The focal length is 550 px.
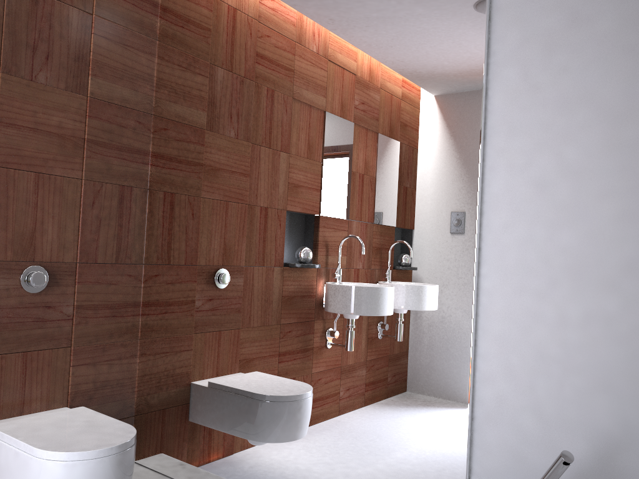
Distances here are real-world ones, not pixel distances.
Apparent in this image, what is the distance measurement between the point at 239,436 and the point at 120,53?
1.55 meters

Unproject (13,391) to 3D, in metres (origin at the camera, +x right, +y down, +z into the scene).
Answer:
(-1.06, 0.53, 1.92)

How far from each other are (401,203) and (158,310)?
1.17m

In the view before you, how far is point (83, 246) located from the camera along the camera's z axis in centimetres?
211

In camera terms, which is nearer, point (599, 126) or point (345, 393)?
point (599, 126)

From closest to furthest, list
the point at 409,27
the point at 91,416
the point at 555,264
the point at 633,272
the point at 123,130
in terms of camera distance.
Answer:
the point at 633,272 < the point at 555,264 < the point at 409,27 < the point at 91,416 < the point at 123,130

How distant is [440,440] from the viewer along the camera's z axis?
1.52 m

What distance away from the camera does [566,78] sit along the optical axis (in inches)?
54.9

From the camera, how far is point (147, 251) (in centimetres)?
232

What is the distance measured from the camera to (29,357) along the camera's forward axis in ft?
6.44

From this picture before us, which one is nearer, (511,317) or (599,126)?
(599,126)

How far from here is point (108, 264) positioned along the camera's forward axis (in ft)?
7.21

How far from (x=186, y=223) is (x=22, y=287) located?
0.62 m

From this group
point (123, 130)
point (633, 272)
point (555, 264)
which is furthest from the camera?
point (123, 130)

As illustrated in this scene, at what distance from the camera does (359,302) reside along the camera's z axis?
5.55 ft

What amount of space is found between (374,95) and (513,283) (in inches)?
27.6

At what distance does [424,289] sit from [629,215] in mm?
546

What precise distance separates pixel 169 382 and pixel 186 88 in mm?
1177

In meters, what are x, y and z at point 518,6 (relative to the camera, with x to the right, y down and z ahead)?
(0.53, -0.62, 1.48)

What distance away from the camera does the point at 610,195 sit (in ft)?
4.33

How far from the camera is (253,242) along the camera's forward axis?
6.46 ft

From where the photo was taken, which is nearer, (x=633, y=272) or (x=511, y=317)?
(x=633, y=272)

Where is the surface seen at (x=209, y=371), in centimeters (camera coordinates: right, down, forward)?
(-41, 49, 206)
